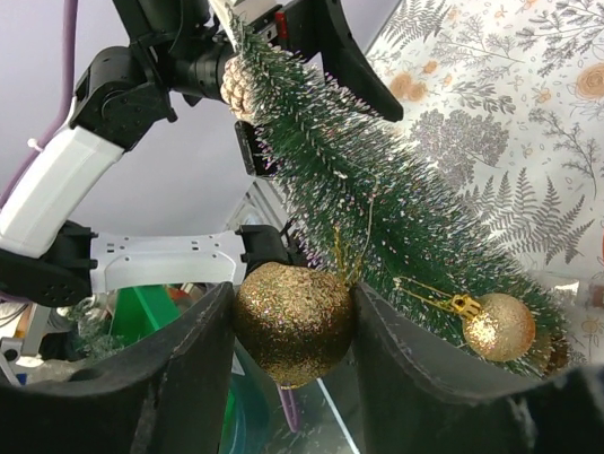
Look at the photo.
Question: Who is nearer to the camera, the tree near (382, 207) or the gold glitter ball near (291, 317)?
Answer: the gold glitter ball

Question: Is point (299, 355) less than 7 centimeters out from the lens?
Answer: no

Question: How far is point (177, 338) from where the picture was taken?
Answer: ~9.2 centimeters

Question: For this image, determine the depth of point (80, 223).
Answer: ~83.4 centimeters

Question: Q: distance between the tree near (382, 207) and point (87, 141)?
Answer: ~29.9 centimeters

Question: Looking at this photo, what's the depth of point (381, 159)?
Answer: ~23.4 centimeters

